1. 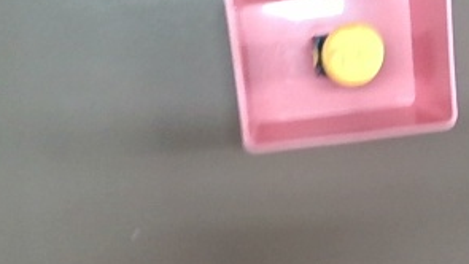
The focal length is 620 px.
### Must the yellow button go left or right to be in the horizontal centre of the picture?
left

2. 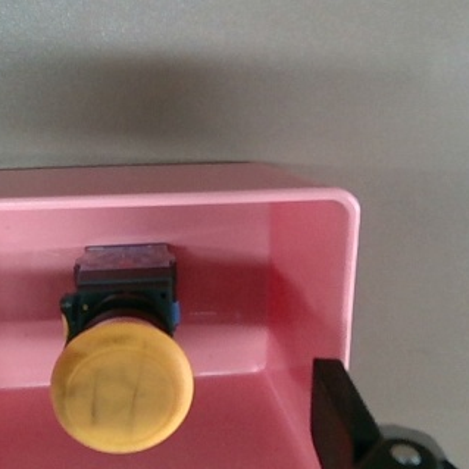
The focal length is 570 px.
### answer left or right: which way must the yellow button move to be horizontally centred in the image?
right

